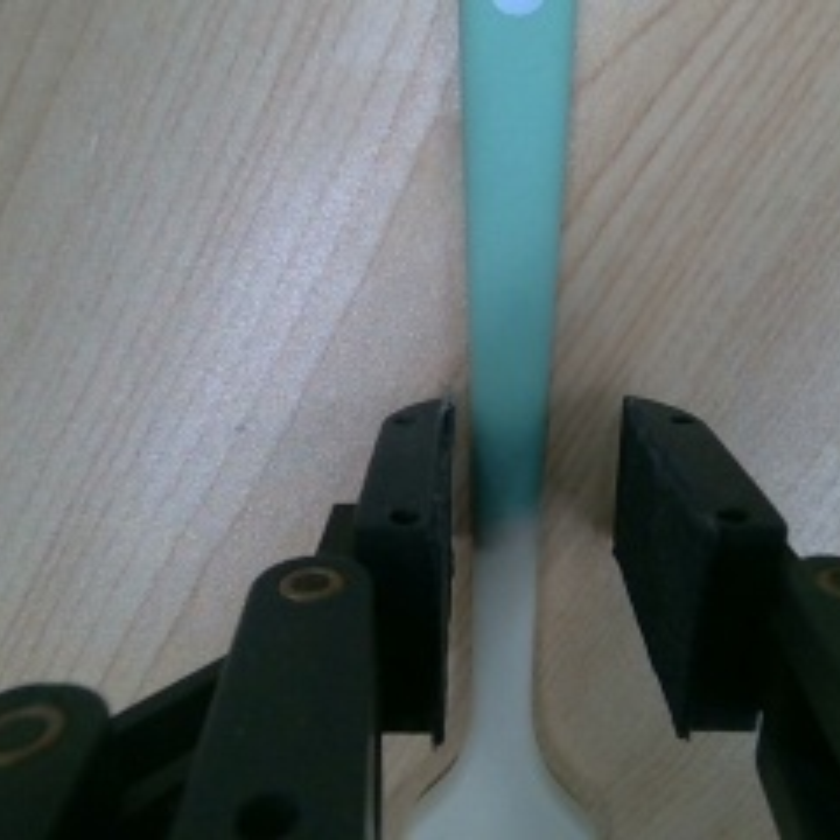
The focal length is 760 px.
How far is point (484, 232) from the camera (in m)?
0.102
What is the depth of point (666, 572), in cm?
7.8
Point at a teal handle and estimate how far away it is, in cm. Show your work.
Pixel: (512, 43)
Opposite edges: (470, 264), (558, 264)
Apparent size = 558 − 470 = 88 px
Physical size ≈ 1.2 cm
Distance = focal length × physical size ÷ apparent size = 760 × 1.2 ÷ 88 = 10.4 cm
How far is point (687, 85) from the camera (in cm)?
10.1
